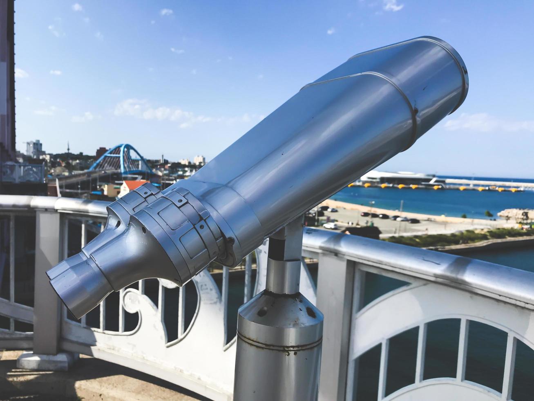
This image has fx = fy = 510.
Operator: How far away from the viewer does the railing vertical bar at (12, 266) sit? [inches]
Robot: about 138.6 in
